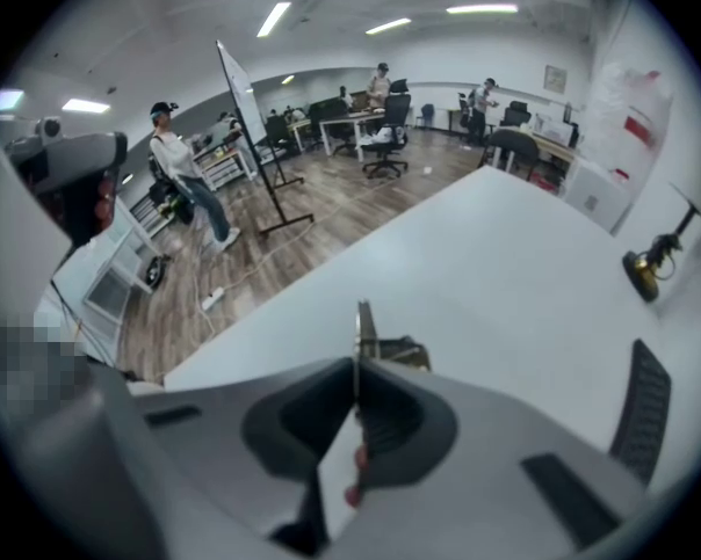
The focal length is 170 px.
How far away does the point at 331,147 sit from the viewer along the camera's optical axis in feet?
11.303

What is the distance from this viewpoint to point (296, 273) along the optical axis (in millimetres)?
1318

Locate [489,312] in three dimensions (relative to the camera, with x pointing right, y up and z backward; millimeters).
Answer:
(155, -38, -162)

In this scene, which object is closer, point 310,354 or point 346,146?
point 310,354

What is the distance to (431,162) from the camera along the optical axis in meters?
2.262

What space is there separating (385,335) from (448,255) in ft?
0.463

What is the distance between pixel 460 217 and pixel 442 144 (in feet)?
14.063

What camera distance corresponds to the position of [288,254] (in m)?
1.472

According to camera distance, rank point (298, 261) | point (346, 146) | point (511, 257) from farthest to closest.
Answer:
1. point (346, 146)
2. point (298, 261)
3. point (511, 257)

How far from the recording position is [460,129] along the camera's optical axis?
3.222 meters

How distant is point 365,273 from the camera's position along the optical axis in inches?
8.99

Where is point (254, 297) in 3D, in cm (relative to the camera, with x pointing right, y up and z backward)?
(-73.7, -13.8, -123.9)

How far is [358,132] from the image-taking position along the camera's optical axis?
222.7cm

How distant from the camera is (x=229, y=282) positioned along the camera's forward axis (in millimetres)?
1391

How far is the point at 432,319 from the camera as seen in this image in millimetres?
175

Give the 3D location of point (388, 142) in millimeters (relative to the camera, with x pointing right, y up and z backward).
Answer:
(443, 1652, -1697)

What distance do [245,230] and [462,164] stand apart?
131.73 inches

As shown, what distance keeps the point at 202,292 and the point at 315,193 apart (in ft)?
5.827

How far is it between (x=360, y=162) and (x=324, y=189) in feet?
3.409

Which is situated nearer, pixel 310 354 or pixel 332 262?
pixel 310 354

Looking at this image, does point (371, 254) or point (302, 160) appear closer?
point (371, 254)

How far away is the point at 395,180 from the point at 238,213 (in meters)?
2.297

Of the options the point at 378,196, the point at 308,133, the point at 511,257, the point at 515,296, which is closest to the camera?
the point at 515,296
